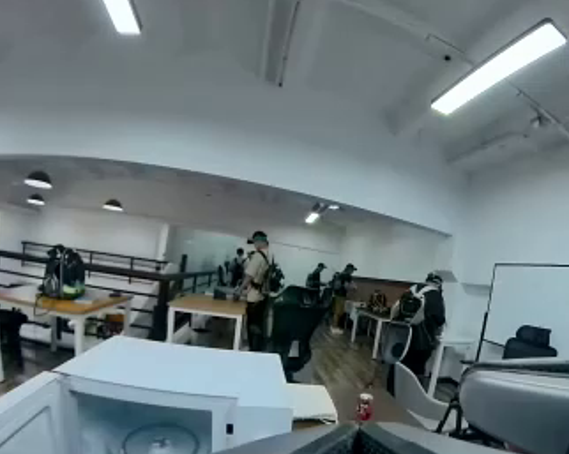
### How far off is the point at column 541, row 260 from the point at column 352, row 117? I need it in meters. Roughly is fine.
2.8 meters

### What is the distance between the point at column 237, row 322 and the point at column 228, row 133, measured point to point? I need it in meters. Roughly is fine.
2.1 meters

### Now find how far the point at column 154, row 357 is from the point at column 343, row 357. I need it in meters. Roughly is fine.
3.9 meters

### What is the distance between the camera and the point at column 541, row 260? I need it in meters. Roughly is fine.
1.9 meters

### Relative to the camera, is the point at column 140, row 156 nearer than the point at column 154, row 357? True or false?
false

